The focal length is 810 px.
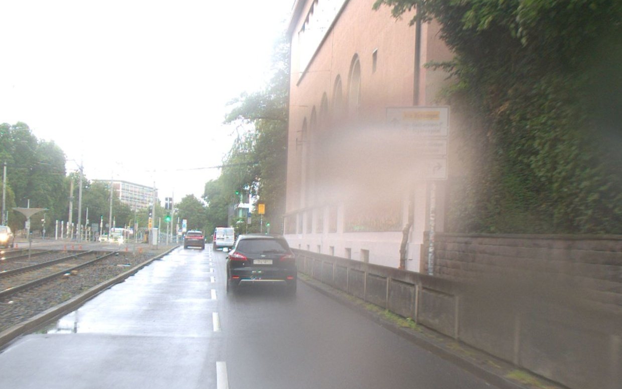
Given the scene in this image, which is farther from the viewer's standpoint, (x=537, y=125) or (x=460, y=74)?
(x=460, y=74)

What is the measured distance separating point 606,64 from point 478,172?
5.66 m

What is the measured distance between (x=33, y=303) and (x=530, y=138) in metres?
10.1

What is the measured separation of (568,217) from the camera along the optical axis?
541 inches

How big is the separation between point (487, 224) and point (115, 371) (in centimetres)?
1068

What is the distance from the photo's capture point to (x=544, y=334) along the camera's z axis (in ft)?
27.4

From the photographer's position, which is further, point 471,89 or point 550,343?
point 471,89

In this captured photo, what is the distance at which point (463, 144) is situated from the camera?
21388 millimetres

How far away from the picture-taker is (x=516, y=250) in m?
14.6

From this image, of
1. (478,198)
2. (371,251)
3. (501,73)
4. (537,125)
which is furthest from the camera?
(371,251)

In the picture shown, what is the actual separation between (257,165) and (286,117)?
9311 mm

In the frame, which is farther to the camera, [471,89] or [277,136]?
[277,136]

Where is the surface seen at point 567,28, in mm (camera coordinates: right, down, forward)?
(3898, -2409, 12626)

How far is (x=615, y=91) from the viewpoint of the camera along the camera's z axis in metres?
11.8

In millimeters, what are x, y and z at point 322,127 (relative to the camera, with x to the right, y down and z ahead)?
(562, -3294, 41891)

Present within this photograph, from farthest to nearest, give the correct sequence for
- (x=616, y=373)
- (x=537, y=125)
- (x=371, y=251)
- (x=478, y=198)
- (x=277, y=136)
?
1. (x=277, y=136)
2. (x=371, y=251)
3. (x=478, y=198)
4. (x=537, y=125)
5. (x=616, y=373)

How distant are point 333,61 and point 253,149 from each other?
133ft

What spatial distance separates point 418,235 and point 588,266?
9507 millimetres

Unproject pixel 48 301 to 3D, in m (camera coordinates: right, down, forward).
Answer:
(-5.55, 2.16, 16.86)

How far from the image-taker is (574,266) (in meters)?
12.3

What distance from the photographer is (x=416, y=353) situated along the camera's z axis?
10681mm

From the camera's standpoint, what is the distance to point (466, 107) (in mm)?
20607

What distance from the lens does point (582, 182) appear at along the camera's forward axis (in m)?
13.0
